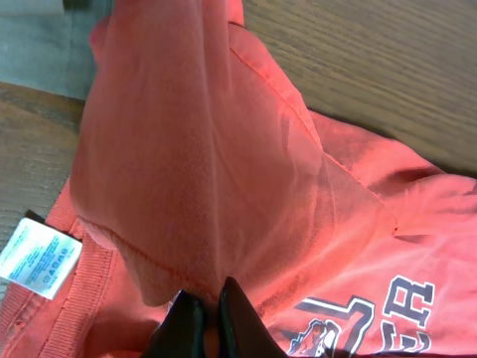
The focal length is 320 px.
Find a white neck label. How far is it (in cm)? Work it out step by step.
Pixel: (36, 260)
Opposite edges: (9, 240), (65, 277)
Span in the image = √((65 - 9)² + (277 - 240)²) = 67 px
Real span ≈ 3.6 cm
Depth = focal length · real span / span in the image = 320 · 3.6 / 67 = 17.2 cm
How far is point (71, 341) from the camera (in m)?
0.180
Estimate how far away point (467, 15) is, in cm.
28.8
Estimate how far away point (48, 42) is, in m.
0.157
